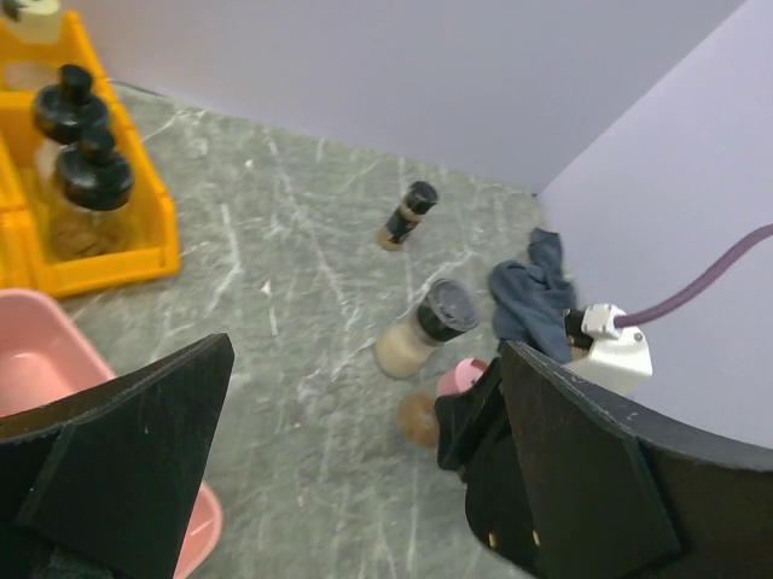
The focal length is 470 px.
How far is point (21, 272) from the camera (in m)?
0.38
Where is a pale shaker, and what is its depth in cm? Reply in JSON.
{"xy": [423, 329], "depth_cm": 49.5}
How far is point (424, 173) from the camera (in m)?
0.83
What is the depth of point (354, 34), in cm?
62.0
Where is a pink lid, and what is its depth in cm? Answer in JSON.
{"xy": [459, 378], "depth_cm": 41.0}
